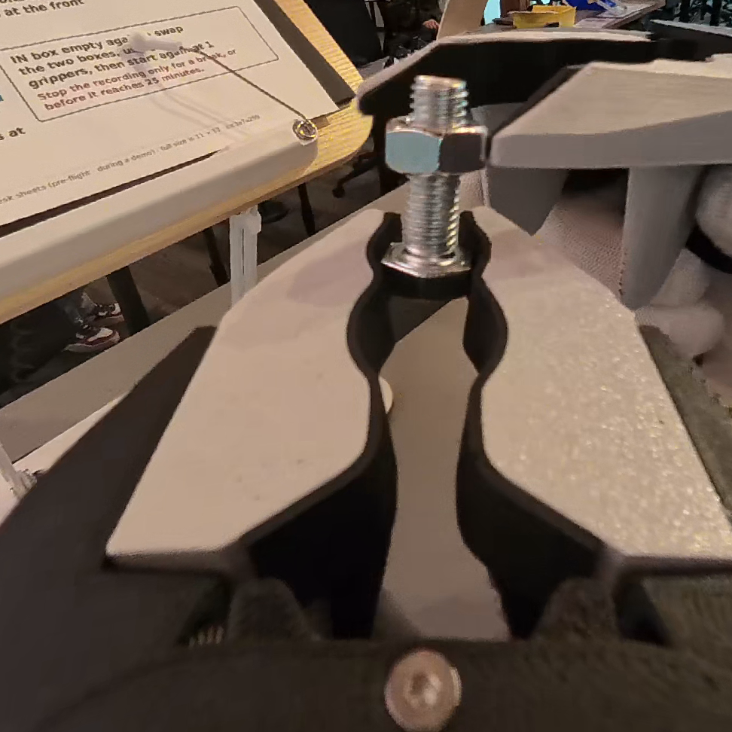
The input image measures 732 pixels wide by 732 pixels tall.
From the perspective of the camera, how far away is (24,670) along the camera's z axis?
0.06m

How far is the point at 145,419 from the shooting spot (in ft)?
0.27

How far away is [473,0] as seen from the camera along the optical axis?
7.572 feet

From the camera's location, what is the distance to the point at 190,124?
0.932 ft

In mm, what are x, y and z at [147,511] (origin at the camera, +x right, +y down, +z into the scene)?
(-23, 15, 73)

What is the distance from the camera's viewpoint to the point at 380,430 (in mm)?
79

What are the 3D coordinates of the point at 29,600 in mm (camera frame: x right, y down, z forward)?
(-32, 21, 67)

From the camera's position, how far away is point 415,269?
0.348 ft

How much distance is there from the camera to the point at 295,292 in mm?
102

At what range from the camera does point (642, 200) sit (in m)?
0.12

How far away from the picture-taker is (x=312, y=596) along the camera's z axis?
0.261 feet
